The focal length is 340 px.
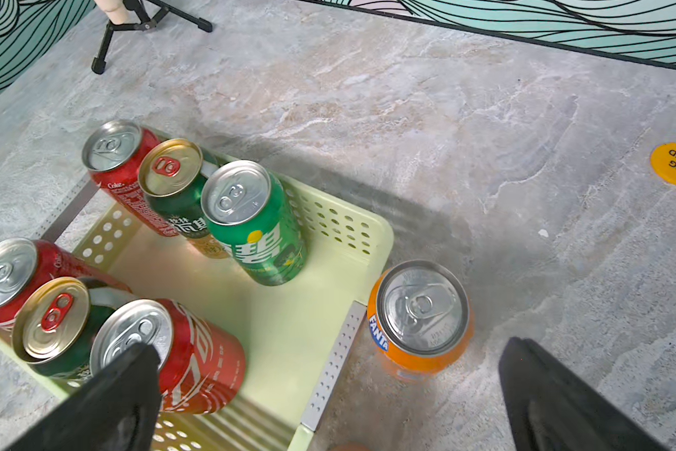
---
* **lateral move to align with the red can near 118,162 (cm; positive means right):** -18.7
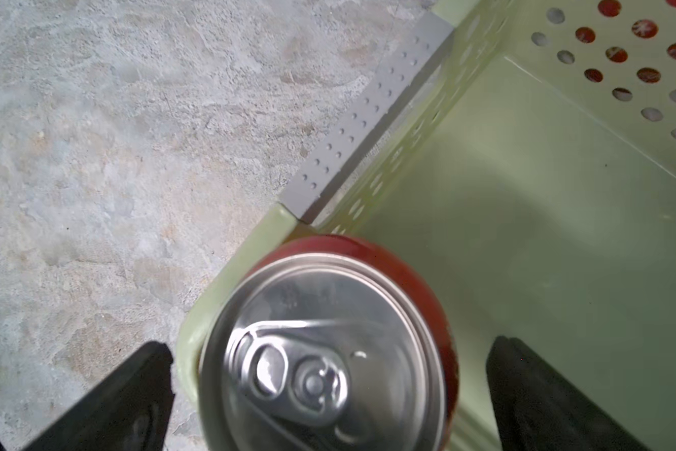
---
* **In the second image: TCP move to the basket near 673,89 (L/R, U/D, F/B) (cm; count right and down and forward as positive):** [+14.5, -6.8, +8.9]
